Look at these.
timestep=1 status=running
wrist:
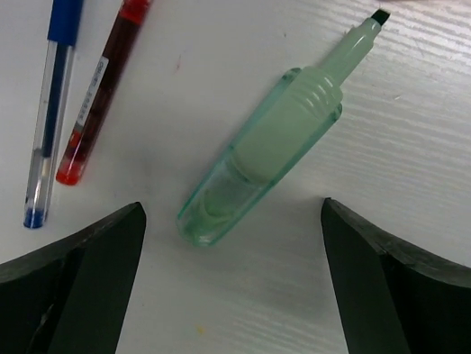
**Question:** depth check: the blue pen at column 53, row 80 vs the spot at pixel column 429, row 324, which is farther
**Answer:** the blue pen at column 53, row 80

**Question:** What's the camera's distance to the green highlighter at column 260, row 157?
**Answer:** 137 mm

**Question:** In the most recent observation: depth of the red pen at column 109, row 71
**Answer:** 144 mm

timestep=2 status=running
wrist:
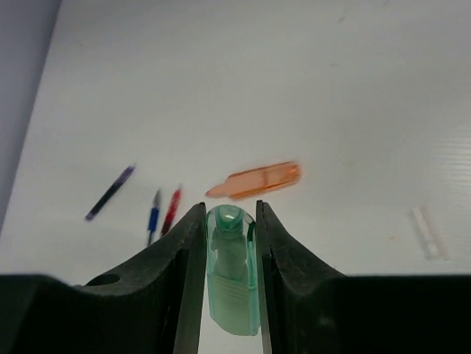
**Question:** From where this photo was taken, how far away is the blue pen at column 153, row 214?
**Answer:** 456 mm

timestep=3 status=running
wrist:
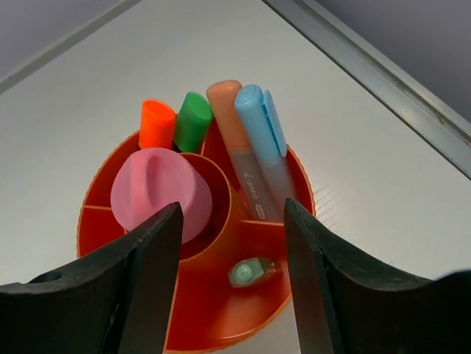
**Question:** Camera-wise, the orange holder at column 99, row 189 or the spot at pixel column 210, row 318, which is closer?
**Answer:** the spot at pixel column 210, row 318

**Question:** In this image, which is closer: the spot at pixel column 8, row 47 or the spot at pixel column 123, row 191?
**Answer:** the spot at pixel column 123, row 191

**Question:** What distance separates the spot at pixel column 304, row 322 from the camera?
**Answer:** 98 mm

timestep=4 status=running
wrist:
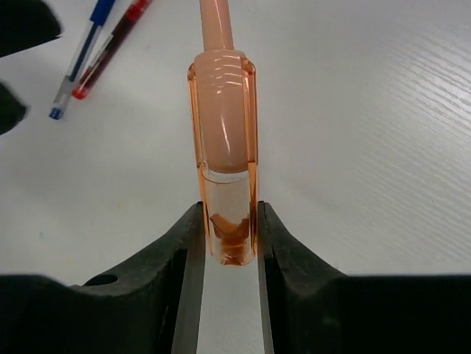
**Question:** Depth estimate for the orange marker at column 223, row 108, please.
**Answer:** 135 mm

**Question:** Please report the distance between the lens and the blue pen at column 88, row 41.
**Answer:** 275 mm

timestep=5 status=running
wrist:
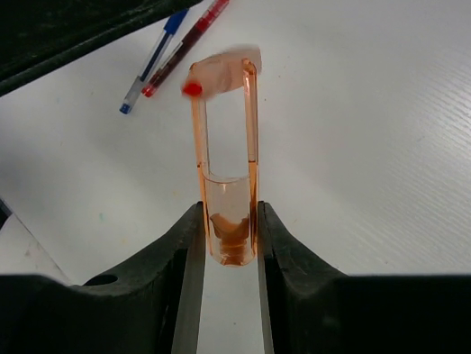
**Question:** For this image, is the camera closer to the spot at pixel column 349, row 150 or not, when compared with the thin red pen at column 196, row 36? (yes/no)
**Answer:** yes

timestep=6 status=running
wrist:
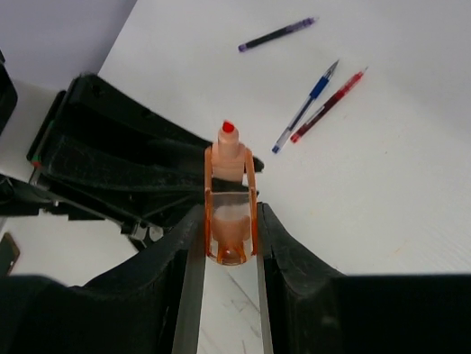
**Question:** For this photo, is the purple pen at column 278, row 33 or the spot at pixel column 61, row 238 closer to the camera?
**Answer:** the purple pen at column 278, row 33

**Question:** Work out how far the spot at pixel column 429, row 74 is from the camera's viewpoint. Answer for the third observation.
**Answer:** 341 mm

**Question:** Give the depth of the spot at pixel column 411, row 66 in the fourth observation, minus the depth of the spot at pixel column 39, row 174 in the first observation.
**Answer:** 35 mm

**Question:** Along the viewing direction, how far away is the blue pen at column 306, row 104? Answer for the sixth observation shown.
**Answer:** 440 mm

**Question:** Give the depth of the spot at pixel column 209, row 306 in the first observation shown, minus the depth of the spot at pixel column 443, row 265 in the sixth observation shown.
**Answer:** -181 mm

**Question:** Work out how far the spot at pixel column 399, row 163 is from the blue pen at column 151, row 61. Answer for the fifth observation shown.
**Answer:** 224 mm

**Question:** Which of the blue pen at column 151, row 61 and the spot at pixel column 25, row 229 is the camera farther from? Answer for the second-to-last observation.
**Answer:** the spot at pixel column 25, row 229

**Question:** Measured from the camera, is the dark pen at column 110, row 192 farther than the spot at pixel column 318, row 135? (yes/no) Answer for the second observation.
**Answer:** yes

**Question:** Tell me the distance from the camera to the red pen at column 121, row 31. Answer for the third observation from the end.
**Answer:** 262 mm

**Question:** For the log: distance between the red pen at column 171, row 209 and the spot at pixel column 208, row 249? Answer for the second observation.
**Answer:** 299 mm

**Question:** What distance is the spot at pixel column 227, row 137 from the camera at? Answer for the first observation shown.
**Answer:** 149 mm

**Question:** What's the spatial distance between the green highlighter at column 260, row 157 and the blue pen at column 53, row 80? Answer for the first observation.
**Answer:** 95 mm

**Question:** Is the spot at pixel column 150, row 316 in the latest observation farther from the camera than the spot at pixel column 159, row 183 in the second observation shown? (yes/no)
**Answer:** no

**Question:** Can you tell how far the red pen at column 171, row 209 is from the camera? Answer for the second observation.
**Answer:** 440 mm

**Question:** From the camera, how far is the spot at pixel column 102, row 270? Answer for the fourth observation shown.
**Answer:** 286 mm

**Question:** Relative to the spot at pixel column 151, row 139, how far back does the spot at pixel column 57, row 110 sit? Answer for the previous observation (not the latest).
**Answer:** 52 mm

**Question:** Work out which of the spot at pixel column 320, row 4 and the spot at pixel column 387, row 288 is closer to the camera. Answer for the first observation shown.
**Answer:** the spot at pixel column 387, row 288

